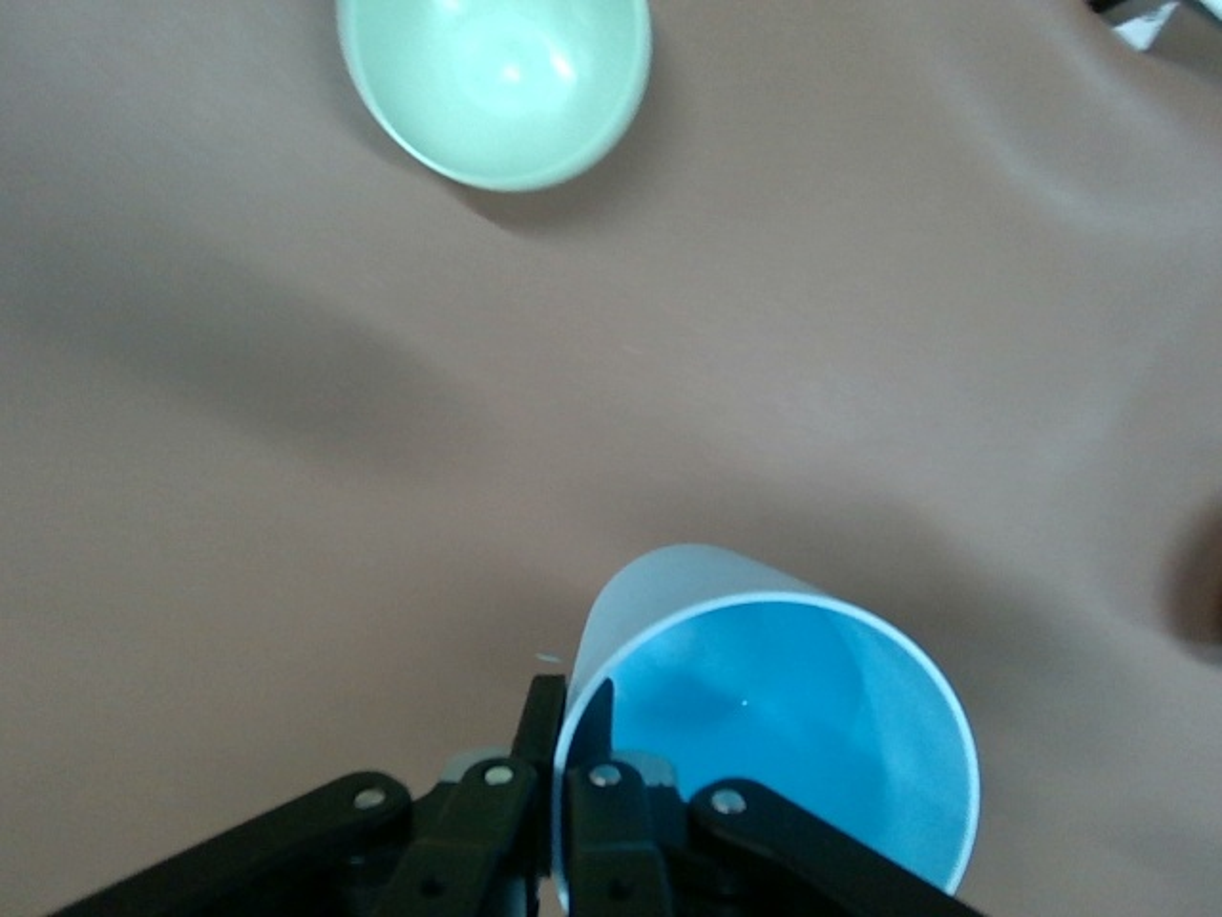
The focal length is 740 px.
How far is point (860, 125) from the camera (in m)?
0.409
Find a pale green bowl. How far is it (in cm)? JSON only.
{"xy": [495, 81], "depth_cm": 37.3}
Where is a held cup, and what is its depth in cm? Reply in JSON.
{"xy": [766, 734], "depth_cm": 19.6}
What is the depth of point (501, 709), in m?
0.459
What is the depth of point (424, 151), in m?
0.347
